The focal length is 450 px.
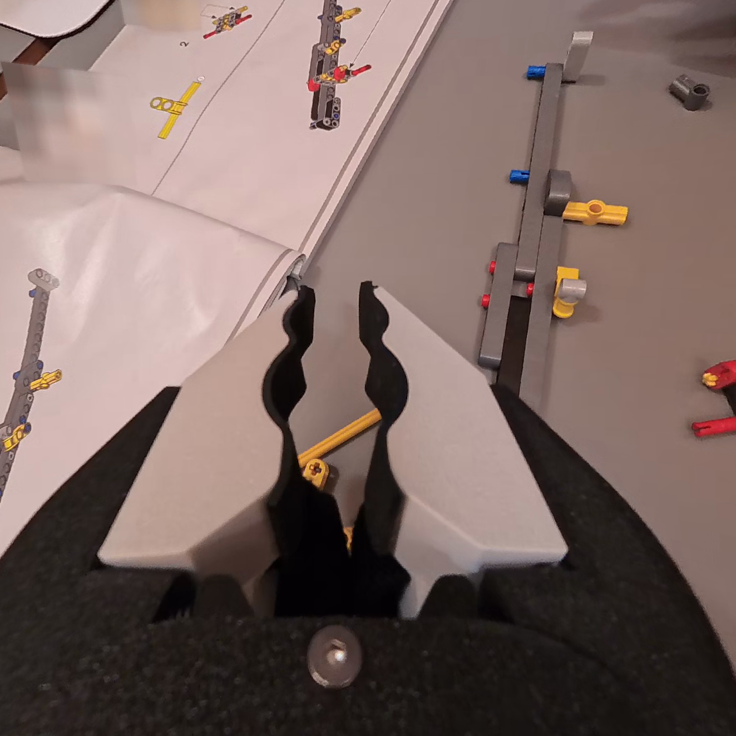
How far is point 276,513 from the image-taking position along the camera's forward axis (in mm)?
71

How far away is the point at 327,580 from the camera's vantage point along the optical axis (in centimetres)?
16.0

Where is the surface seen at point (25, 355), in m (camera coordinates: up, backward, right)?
(0.006, -0.195, -0.157)

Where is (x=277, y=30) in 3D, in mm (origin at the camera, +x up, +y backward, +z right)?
(199, -250, -54)

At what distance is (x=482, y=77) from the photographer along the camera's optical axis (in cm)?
22.7

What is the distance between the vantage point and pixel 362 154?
21.4 cm

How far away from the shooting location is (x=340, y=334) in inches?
7.56

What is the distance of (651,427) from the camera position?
168mm

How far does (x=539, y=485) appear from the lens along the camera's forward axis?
0.254 feet

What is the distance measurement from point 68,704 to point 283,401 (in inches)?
2.44

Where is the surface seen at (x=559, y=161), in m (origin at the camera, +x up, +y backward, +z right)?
(0.096, -0.206, 0.086)

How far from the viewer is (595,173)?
20.2 cm

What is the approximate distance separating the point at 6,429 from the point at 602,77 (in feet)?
1.056

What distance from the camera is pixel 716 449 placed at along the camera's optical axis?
0.164 metres

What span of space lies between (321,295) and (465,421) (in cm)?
12.4

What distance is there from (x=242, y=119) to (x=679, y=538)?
264 millimetres
